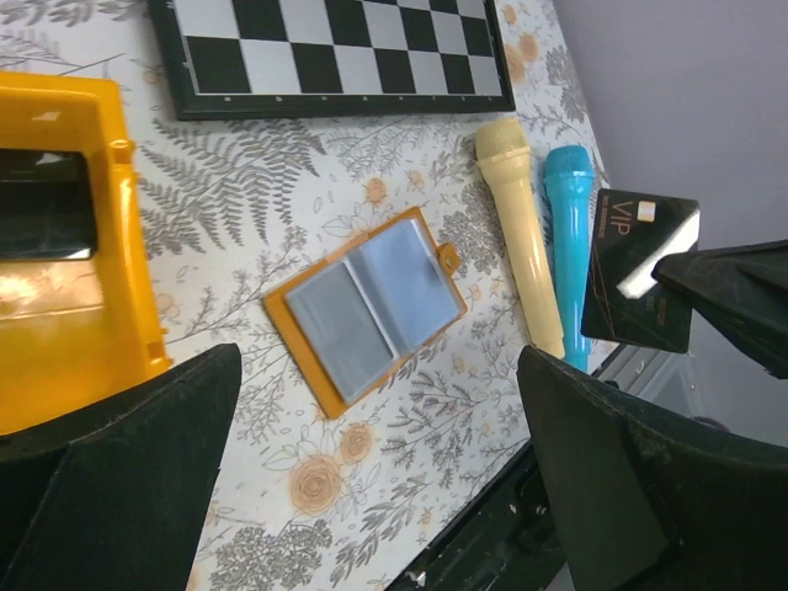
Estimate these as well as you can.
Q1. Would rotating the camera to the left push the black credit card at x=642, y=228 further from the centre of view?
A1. yes

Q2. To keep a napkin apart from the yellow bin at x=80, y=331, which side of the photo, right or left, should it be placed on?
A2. right

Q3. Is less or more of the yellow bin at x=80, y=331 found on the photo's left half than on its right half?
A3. more

